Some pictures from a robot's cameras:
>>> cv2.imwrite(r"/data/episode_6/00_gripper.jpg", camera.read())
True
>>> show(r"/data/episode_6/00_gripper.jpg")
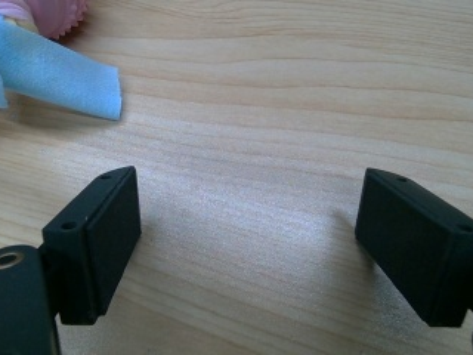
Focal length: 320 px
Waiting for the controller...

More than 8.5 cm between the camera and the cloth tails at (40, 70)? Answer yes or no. yes
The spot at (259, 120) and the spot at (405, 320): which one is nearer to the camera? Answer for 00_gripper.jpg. spot at (405, 320)
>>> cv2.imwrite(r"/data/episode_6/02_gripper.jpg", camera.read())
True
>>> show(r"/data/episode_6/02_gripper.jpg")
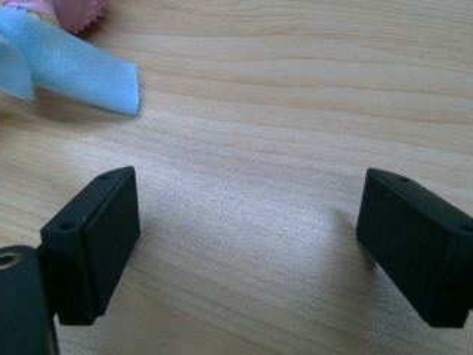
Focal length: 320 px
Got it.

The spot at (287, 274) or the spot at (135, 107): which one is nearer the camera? spot at (287, 274)
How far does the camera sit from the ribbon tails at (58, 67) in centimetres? 10.8
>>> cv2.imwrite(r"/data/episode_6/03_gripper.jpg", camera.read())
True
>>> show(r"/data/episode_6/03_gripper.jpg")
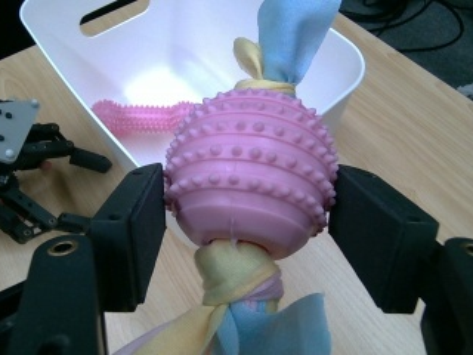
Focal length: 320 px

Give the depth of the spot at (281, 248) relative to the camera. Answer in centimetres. 9.0
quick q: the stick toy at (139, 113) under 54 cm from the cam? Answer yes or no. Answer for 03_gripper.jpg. yes
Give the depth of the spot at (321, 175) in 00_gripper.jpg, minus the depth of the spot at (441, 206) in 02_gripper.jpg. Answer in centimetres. 4.5
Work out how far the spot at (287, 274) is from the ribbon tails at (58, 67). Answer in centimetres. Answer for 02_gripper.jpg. 10.3
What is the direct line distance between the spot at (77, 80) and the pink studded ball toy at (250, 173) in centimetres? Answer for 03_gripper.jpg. 30.3
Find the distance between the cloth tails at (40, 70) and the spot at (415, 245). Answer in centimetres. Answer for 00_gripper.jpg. 12.3
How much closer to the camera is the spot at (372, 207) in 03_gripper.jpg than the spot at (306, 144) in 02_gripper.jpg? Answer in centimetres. 4.2
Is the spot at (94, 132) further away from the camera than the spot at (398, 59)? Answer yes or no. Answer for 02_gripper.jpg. no
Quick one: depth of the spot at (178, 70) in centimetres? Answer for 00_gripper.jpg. 13.8
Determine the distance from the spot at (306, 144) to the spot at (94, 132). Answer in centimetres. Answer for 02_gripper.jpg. 8.1
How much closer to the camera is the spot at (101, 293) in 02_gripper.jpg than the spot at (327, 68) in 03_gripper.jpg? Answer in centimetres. 20.5
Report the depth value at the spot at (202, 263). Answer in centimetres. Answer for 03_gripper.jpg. 8.8
